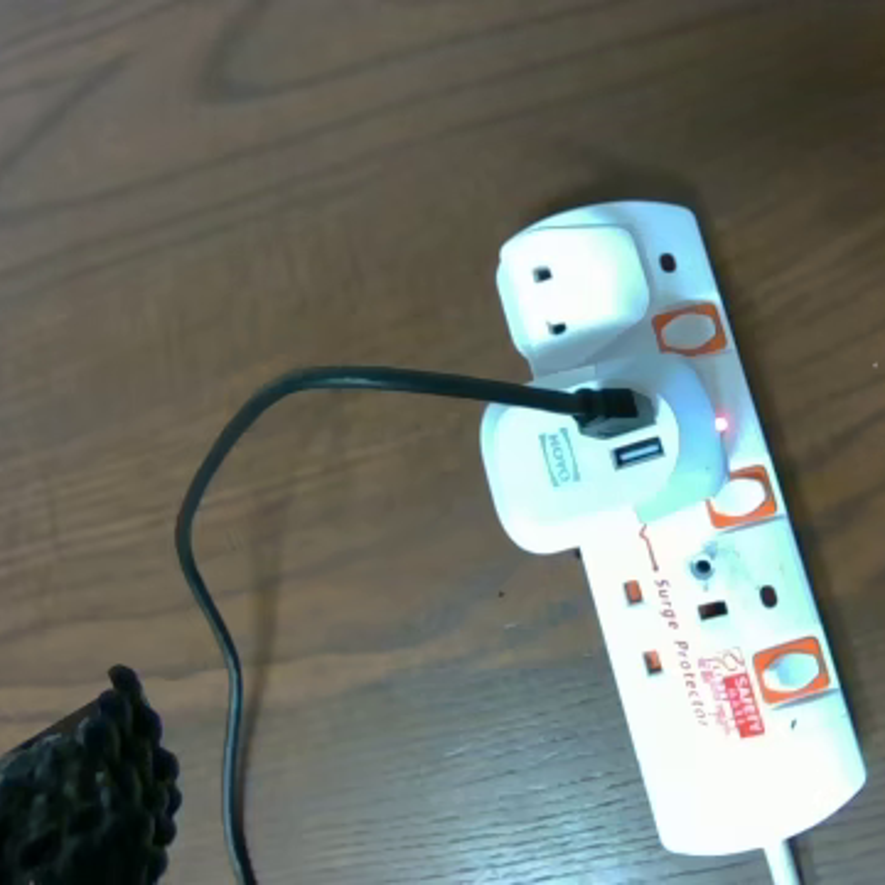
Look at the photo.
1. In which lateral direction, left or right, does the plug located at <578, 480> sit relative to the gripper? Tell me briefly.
With the gripper as reference, the plug located at <578, 480> sits to the right.
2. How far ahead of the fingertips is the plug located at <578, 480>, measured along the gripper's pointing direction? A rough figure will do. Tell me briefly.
The approach depth from the fingertips to the plug located at <578, 480> is about 13 cm.
